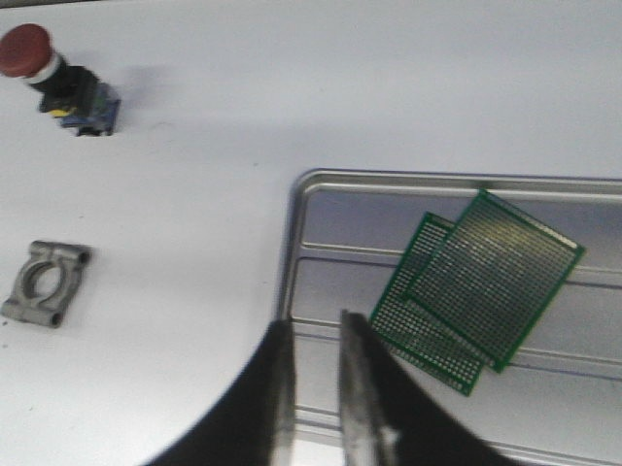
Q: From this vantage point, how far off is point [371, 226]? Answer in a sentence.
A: From the viewpoint of this photo, point [371, 226] is 0.284m away.
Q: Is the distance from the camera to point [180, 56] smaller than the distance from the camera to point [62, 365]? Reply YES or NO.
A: NO
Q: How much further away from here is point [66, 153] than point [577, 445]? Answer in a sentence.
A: The distance from the camera to point [66, 153] exceeds that to point [577, 445] by 0.132m.
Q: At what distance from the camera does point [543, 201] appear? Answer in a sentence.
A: Measured from the camera, point [543, 201] is 0.269m away.
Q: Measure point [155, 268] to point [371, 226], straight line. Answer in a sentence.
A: The estimated distance from point [371, 226] to point [155, 268] is 0.138m.
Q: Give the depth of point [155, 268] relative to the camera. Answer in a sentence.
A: The range from the camera to point [155, 268] is 0.304m.
